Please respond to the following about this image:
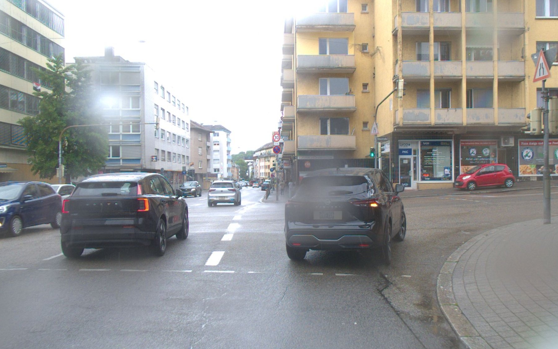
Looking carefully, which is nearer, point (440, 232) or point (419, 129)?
point (440, 232)

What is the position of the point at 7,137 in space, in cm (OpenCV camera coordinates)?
(-2311, -298, 4361)

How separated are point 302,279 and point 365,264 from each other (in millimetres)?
1024

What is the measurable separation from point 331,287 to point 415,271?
53.7 inches

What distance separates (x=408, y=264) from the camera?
28.2 ft

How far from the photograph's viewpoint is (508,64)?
32344mm

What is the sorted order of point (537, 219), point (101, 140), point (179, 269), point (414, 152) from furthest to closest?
point (101, 140) > point (414, 152) > point (537, 219) > point (179, 269)

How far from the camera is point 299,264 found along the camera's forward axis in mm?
8298

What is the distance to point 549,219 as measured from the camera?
12.3m

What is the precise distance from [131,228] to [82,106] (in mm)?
40325

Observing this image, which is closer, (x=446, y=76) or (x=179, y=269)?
(x=179, y=269)

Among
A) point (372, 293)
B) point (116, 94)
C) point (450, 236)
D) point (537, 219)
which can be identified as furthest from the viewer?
point (116, 94)

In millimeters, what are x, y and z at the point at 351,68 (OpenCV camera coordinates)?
(5497, -7639, 38241)

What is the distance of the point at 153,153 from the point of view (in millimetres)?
65175

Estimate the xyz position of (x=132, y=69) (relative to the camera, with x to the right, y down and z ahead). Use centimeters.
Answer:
(-1761, -1205, 6157)

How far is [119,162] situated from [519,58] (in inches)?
1788

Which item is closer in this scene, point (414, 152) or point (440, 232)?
point (440, 232)

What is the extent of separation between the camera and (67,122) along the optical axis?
4338cm

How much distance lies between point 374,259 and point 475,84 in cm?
2863

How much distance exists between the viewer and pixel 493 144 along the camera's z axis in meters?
34.2

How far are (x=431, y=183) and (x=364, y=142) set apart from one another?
741 cm

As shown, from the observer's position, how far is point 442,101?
33751 millimetres

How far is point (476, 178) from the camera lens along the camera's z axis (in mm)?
30660
